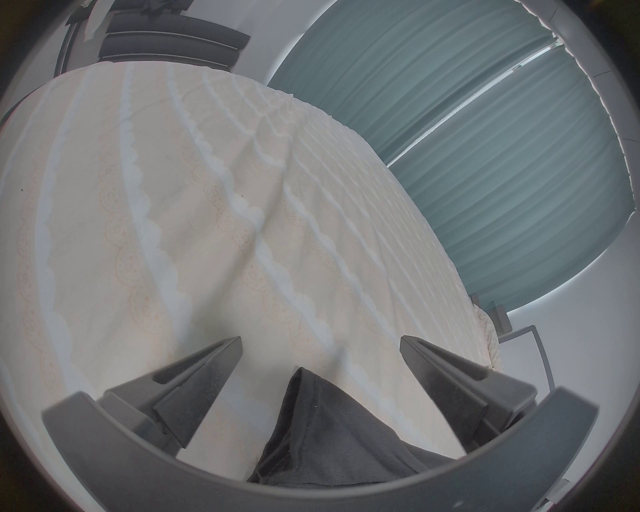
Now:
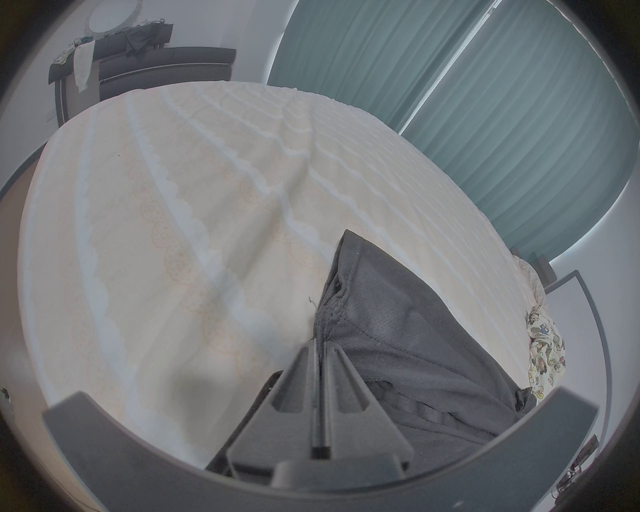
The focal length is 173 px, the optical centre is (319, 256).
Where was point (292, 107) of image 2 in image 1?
[277, 118]
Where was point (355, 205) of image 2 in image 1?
[313, 311]
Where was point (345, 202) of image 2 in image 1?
[299, 307]
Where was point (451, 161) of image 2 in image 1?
[432, 203]
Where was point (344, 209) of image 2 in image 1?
[295, 323]
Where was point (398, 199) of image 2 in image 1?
[374, 277]
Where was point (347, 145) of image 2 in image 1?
[328, 186]
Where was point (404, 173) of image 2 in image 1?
[387, 227]
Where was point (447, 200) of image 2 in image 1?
[423, 258]
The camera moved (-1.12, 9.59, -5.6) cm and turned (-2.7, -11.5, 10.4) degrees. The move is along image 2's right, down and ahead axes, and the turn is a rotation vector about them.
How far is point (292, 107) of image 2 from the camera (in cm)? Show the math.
Match in image 1: (277, 118)
Lens distortion: too large to triangulate
Depth by eye ≈ 34.7 cm
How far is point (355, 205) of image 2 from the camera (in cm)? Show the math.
Match in image 1: (313, 311)
Lens distortion: small
With the camera's turn undone = (313, 311) rotated by (2.7, 11.5, -10.4) degrees = (357, 300)
Shift in y = 300 - 205 = 95 px
Pixels from centre = 300 - 256 = 44 px
Depth = (focal length * move down - pixels from centre * move ahead) / shift = (173 * 9.59 - 44 * (-5.6)) / 95 = (1659.07 - (-246.4)) / 95 = 1905.47 / 95 = 20.1 cm
